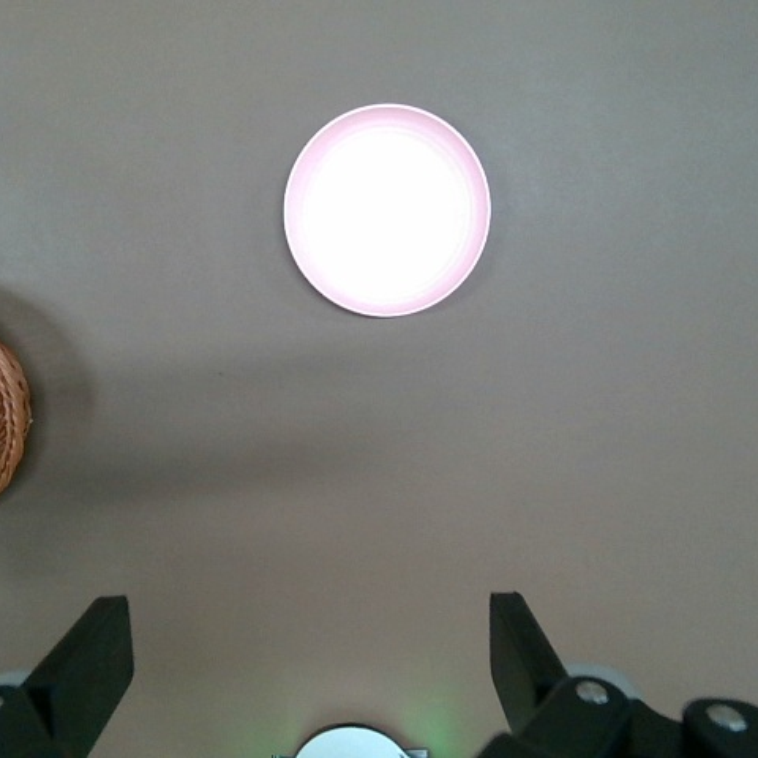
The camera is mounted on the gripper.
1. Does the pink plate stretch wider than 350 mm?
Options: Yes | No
No
